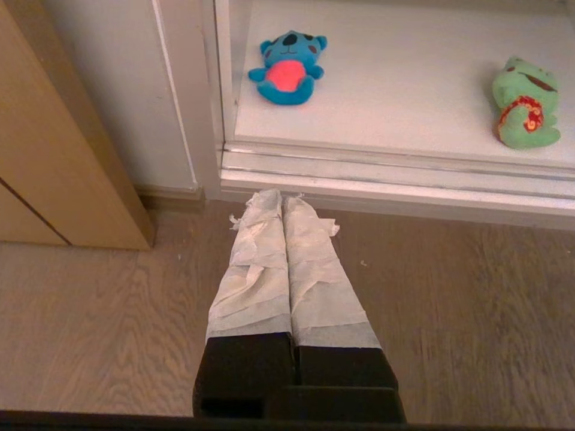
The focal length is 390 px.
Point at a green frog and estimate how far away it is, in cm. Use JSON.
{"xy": [524, 82], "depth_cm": 71.5}
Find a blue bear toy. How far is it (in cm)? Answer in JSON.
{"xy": [287, 76], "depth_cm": 74.1}
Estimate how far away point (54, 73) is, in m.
0.352
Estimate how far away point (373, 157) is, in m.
0.749
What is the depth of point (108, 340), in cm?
67.5
